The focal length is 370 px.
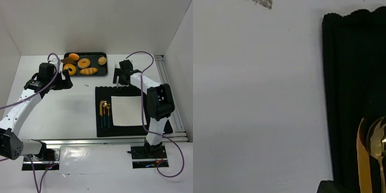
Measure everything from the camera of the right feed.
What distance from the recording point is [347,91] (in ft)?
1.290

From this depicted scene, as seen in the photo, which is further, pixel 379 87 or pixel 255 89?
pixel 379 87

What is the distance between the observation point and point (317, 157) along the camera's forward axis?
38.9cm

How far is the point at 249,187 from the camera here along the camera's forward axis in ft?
1.165

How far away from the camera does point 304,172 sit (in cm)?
38.2

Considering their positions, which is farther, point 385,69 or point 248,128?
point 385,69

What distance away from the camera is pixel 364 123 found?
403 millimetres

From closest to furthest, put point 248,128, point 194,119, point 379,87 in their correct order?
point 194,119 < point 248,128 < point 379,87

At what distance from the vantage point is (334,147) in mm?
393

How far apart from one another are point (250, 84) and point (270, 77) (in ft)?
0.075

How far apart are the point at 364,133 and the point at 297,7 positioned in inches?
5.84

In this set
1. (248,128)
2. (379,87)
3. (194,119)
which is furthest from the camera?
(379,87)

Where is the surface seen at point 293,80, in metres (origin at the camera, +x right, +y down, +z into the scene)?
(0.003, -0.016, 0.383)

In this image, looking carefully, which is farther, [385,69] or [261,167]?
[385,69]

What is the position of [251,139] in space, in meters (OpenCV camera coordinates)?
(-0.037, 0.043, 0.360)

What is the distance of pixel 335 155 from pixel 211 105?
143mm

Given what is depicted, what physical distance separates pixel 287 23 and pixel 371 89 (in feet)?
0.373

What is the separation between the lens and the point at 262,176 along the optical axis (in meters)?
0.362

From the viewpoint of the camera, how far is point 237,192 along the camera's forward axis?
35.0cm

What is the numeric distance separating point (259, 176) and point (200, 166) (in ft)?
0.200

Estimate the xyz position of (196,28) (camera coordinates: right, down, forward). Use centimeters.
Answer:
(-8.8, -6.4, 34.3)

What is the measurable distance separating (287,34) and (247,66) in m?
0.054

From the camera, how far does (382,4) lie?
1.425 feet
